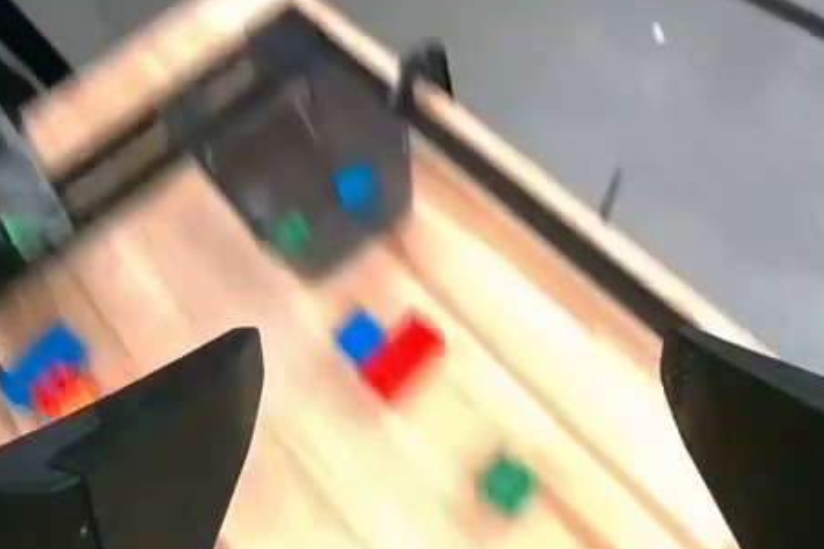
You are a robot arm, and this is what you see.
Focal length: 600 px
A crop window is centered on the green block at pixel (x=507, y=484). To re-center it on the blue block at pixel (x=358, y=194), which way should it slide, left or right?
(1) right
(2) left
(2)
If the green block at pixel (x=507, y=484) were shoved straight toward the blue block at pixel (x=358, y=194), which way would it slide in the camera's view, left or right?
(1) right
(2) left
(2)
